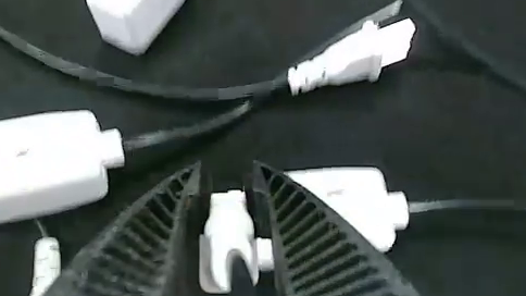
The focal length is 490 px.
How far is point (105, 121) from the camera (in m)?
0.194
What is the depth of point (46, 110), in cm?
19.4
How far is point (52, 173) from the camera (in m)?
0.164
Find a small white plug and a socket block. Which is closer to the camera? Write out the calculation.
Small white plug: pixel (227, 234), depth ≈ 11.8 cm
Socket block: pixel (22, 164), depth ≈ 16.4 cm
Compare the depths: 11.8 < 16.4
Closer to the camera: small white plug
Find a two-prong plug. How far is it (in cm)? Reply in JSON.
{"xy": [352, 58], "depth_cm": 19.5}
